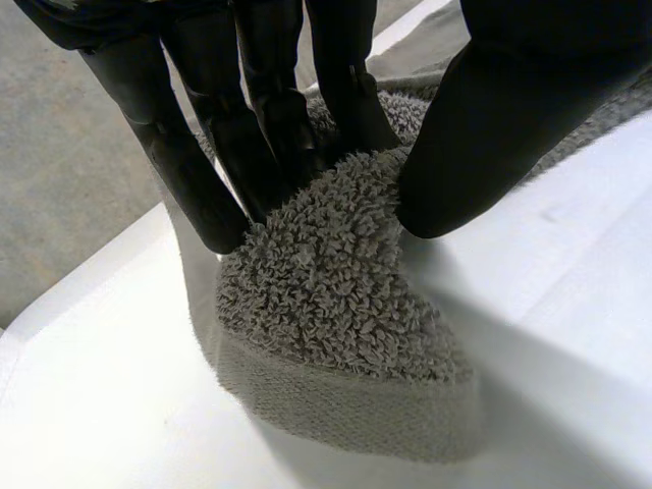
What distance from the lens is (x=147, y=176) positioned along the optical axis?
593 mm
